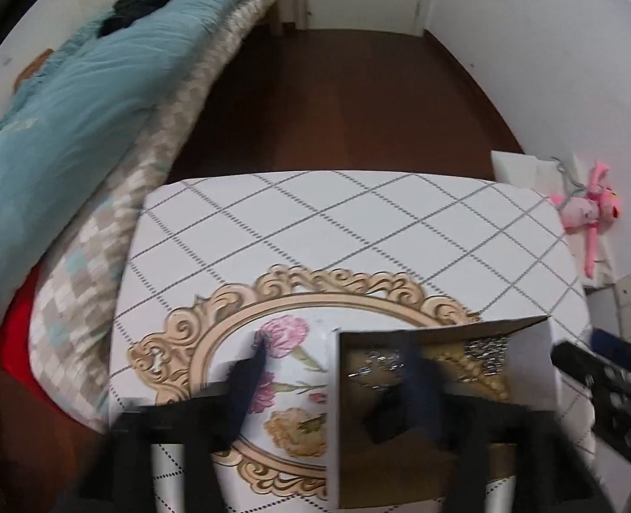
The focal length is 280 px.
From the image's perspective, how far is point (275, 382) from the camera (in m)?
0.215

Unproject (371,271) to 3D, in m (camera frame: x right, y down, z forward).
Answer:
(0.052, 0.014, 0.255)

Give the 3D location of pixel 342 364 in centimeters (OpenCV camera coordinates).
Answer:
(2.2, 9.0, 21.7)

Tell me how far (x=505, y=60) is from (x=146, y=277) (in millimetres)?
1446

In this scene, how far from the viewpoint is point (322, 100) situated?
106.4cm

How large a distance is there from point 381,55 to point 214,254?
164.3 cm

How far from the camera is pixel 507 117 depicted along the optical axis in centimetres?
88.7

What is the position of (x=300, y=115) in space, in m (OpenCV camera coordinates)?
(-0.066, -0.574, 1.020)

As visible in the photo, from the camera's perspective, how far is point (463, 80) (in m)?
1.159

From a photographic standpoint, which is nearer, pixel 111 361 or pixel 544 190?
pixel 111 361

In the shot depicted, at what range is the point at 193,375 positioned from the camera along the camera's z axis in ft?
0.713

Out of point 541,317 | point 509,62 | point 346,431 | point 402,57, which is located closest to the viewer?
point 541,317

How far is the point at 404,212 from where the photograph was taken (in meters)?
0.281

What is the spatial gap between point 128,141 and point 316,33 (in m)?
1.818

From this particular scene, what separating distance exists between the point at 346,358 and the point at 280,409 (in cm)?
7.1

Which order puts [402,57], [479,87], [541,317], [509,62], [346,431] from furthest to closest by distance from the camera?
[402,57], [479,87], [509,62], [346,431], [541,317]

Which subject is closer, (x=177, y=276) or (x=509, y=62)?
(x=177, y=276)

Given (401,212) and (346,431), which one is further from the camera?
(401,212)

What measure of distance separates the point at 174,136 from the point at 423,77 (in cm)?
137.0

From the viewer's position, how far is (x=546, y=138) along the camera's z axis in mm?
669

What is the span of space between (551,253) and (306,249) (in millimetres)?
307

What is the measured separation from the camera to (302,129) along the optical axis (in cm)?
98.2

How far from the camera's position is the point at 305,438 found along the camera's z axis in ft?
0.635
